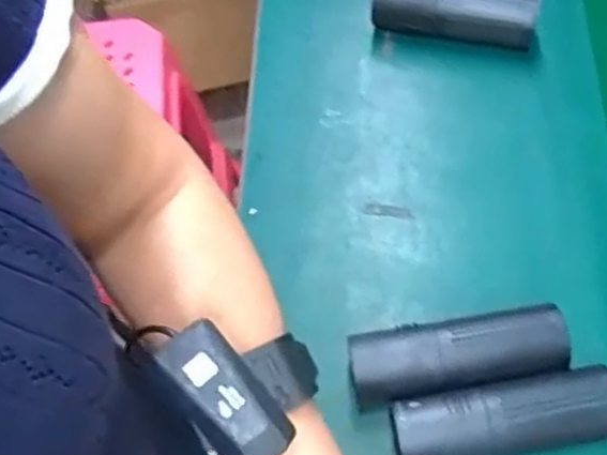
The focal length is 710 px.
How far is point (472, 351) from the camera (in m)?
0.521
